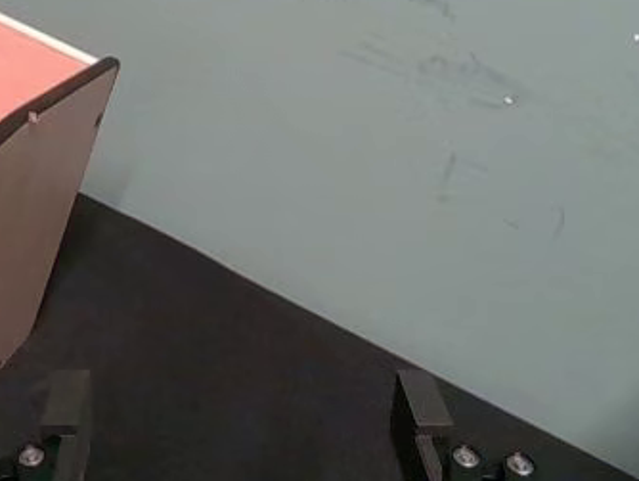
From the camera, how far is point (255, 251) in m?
0.452

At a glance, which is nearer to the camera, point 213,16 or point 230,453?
point 230,453

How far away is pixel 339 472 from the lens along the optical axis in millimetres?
344

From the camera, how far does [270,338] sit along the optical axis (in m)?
0.395

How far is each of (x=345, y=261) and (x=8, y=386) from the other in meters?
0.209

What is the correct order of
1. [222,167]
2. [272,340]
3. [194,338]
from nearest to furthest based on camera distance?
[194,338] → [272,340] → [222,167]

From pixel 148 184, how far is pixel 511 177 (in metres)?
0.205

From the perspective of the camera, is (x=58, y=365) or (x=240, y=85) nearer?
(x=58, y=365)

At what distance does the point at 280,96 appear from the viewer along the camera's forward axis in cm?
40.7

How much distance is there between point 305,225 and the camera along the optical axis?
17.30 inches

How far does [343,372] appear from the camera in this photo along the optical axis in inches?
15.75

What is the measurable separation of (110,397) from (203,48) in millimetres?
192

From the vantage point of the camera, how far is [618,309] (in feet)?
1.412

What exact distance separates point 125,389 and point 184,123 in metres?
0.164

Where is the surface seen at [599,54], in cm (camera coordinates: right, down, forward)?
(13.2, -8.9, 37.3)

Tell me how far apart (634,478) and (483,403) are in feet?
0.275

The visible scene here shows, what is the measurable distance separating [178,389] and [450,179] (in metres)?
0.181

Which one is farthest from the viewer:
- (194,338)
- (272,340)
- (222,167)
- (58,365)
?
(222,167)

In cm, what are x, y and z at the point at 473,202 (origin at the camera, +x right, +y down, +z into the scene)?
(8.1, -2.1, 41.7)

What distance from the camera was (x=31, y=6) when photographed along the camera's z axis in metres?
0.406

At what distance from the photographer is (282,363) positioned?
0.384 m

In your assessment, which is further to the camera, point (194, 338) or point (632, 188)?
point (632, 188)

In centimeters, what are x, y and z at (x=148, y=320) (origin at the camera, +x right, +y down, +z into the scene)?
(-8.3, 3.9, 36.5)
